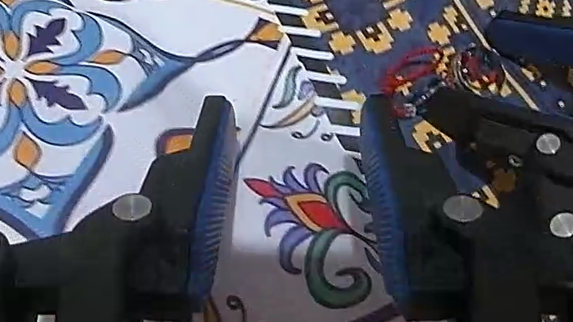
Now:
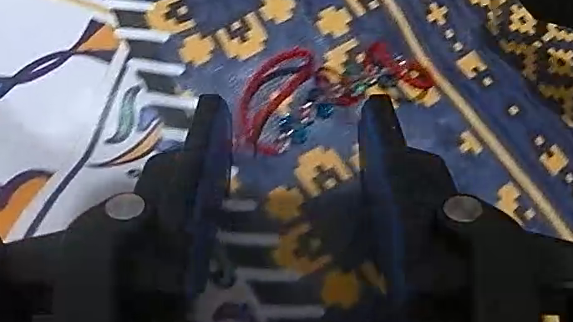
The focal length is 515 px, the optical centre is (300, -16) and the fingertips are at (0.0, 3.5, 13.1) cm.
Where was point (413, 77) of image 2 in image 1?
[492, 77]
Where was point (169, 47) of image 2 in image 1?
[321, 40]
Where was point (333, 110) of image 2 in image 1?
[440, 93]
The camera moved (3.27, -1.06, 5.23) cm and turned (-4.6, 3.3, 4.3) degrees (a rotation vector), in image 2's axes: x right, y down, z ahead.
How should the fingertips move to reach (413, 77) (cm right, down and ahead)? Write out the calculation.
In image 1: (492, 77)
Lens distortion: significant, but it mostly cancels in the depth
Corrected for the turn = (492, 77) rotated by (4.6, -3.3, -4.3) degrees = (462, 20)
Parallax in y = 20 - 77 = -57 px
Pixels from centre = 20 - (-16) = 36 px
Depth = (focal length × move down - pixels from centre × move ahead) / parallax = (515 × (-1.06) - 36 × 5.23) / (-57) = (-545.9 - 188.28) / (-57) = -734.18 / (-57) = 12.9 cm
Right of the camera = (x - centre x) × depth / focal length = (413 - 300) × 12.9 / 515 = 2.8 cm
Down from the camera = (y - centre y) × depth / focal length = (77 - (-16)) × 12.9 / 515 = 2.3 cm
From the fingertips = (right, down, depth) - fingertips = (2.8, 2.3, 12.9) - (0.0, 3.5, 13.1) = (2.8, -1.2, -0.2) cm
Between the fingers? maybe
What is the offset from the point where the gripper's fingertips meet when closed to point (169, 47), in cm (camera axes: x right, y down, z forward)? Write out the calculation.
In image 1: (321, 40)
Lens distortion: small
Corrected for the turn = (321, 40) rotated by (4.6, -3.3, -4.3) degrees = (294, -2)
Parallax in x = 294 - 169 = 125 px
Pixels from centre = 294 - 300 = -6 px
Depth = (focal length × move right - pixels from centre × move ahead) / parallax = (515 × 3.27 - (-6) × 5.23) / 125 = (1684.05 - (-31.38)) / 125 = 1715.43 / 125 = 13.7 cm
Right of the camera = (x - centre x) × depth / focal length = (169 - 300) × 13.7 / 515 = -3.5 cm
Down from the camera = (y - centre y) × depth / focal length = (47 - (-16)) × 13.7 / 515 = 1.7 cm
From the fingertips = (right, down, depth) - fingertips = (-3.5, 1.7, 13.7) - (0.0, 3.5, 13.1) = (-3.5, -1.8, 0.6) cm
Between the fingers? maybe
